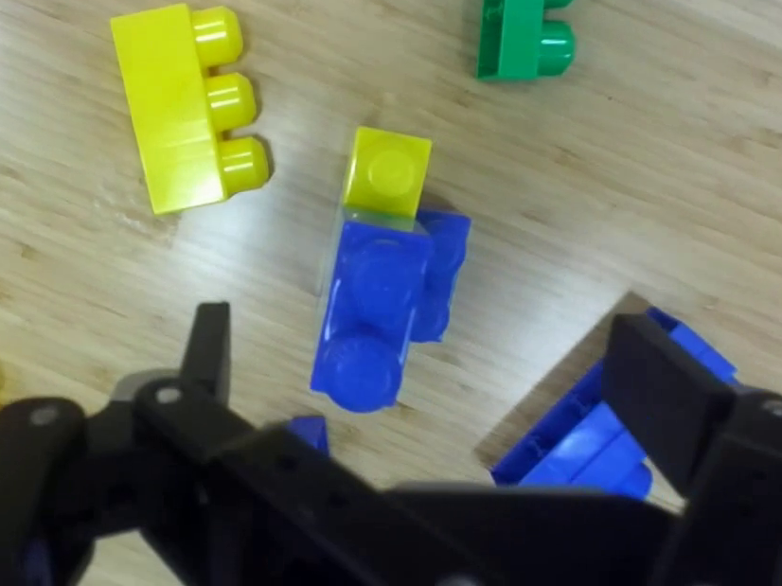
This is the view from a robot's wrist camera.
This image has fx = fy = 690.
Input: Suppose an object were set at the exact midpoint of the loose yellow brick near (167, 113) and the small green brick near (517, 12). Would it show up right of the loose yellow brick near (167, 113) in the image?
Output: Yes.
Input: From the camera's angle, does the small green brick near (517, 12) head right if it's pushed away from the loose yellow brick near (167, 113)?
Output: Yes.
